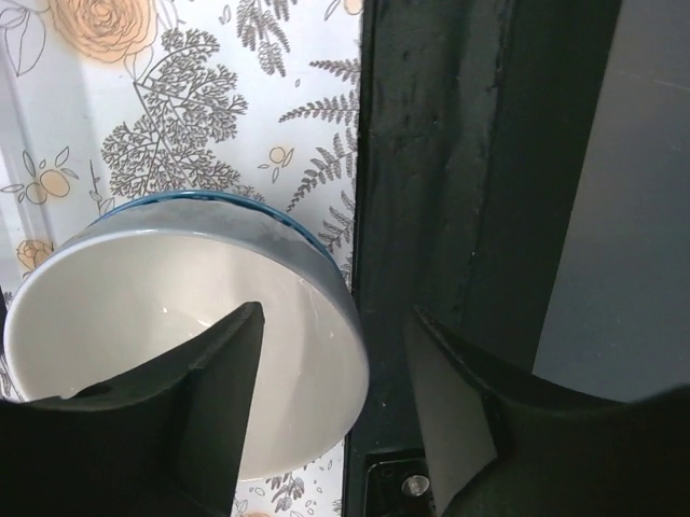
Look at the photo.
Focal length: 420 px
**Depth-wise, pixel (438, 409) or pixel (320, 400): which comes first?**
Pixel (438, 409).

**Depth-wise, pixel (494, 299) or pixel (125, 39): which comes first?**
Pixel (125, 39).

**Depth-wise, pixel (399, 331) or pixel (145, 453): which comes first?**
Pixel (145, 453).

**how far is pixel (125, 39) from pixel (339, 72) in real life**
9.1 centimeters.

